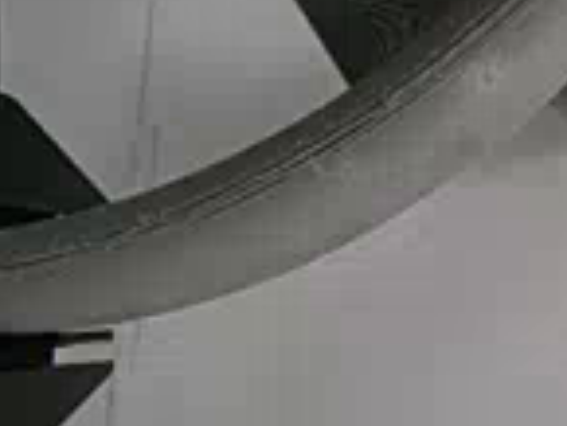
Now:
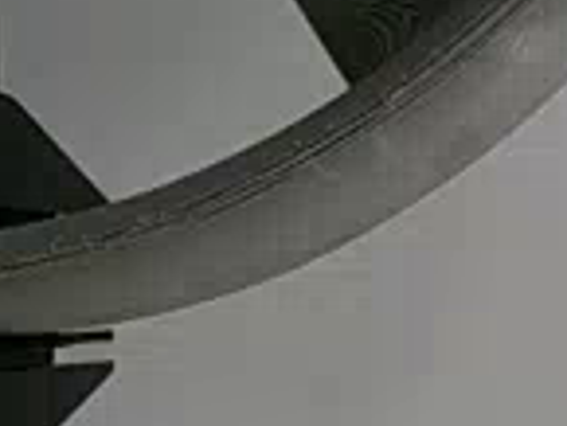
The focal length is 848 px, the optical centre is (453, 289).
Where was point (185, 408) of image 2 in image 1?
out of view
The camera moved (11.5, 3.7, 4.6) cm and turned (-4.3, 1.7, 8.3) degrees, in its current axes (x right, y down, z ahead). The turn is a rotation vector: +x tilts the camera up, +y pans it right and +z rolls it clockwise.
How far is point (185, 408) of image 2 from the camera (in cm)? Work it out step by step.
Same point in image 1: out of view, so can't triangulate
Depth by eye ≈ 29.3 cm
